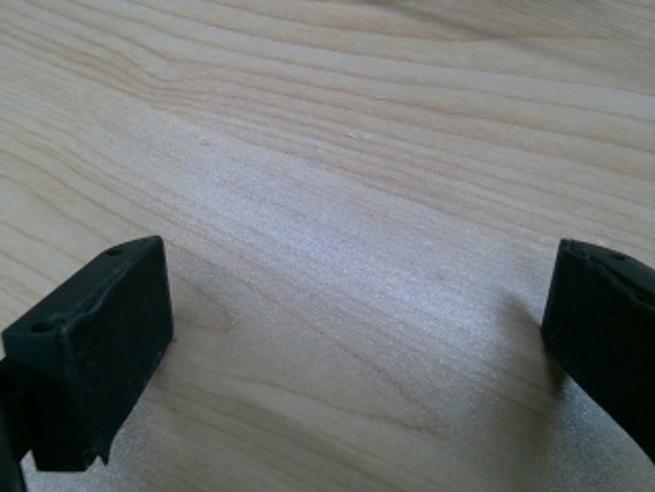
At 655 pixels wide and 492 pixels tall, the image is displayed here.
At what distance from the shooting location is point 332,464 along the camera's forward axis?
89 millimetres

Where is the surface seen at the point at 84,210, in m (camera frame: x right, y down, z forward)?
(-0.063, -0.009, 0.114)

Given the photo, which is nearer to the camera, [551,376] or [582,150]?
[551,376]

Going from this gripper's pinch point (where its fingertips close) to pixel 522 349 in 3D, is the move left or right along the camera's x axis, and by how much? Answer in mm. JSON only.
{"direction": "right", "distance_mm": 37}

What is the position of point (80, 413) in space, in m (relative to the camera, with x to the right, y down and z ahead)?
(-0.034, 0.023, 0.061)

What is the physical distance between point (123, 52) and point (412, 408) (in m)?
0.134

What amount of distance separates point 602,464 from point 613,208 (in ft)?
0.206

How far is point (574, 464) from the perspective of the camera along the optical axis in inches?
3.51

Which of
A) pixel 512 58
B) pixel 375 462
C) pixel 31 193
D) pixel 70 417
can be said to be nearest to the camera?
pixel 70 417

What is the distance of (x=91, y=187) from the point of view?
11.7 centimetres

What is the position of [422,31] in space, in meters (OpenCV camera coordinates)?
(0.031, -0.070, 0.145)

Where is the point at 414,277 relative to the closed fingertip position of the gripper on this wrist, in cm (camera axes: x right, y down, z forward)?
(1.4, 0.1, -0.6)

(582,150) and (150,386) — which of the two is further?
(582,150)

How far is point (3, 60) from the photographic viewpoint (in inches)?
5.40

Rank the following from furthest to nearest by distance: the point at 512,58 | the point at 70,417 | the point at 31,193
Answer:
1. the point at 512,58
2. the point at 31,193
3. the point at 70,417

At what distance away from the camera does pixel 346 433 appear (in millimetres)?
91

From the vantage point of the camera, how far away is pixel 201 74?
0.444 feet

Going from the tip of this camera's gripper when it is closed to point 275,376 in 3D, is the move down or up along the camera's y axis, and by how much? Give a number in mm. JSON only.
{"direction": "down", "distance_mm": 22}

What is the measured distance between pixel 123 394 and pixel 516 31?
0.153m

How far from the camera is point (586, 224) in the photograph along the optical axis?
0.114m

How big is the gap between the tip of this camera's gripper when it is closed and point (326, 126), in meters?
0.044

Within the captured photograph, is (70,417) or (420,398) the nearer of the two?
(70,417)

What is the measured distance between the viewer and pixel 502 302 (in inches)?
4.11

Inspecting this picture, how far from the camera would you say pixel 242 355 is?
0.098m

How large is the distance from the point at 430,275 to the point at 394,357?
0.022 meters

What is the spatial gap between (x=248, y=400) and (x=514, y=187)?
86mm

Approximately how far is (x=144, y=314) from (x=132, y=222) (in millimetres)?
43
